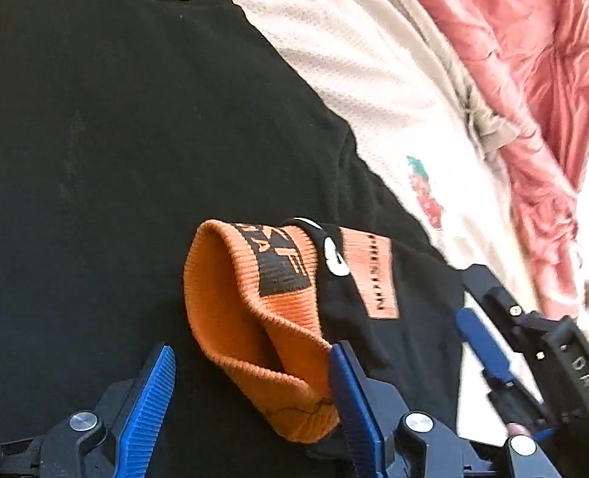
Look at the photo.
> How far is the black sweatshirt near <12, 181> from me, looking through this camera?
8.8 cm
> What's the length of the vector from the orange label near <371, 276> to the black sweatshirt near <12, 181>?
16.9 cm
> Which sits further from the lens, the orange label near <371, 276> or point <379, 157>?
point <379, 157>
